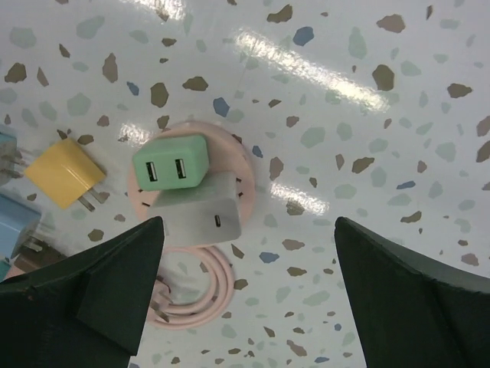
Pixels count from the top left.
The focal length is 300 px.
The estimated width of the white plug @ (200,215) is 3.6 cm.
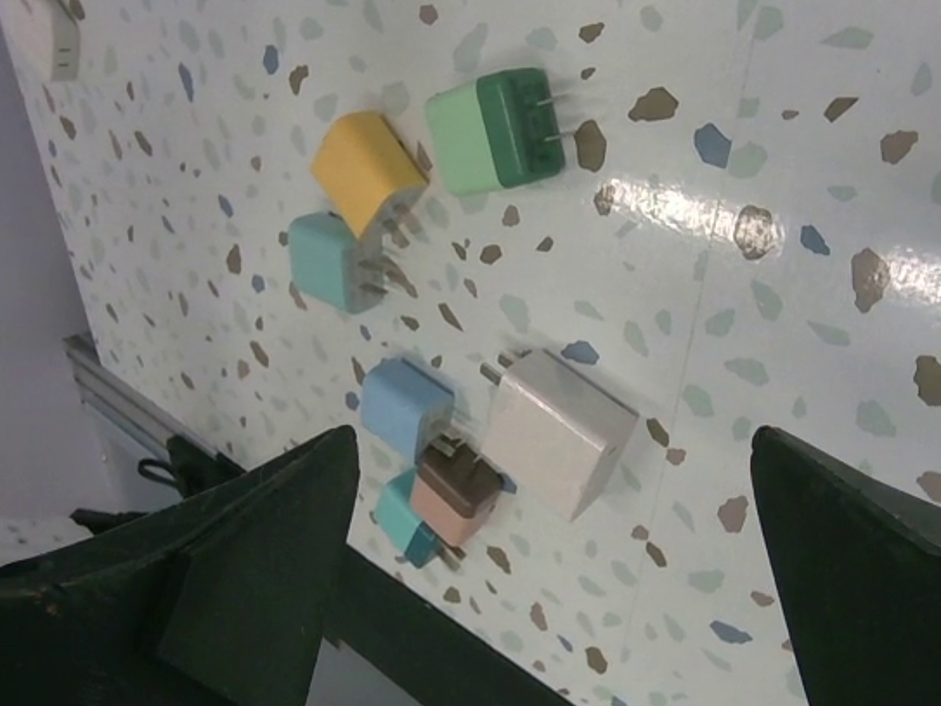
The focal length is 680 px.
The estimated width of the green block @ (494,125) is 4.9 cm.
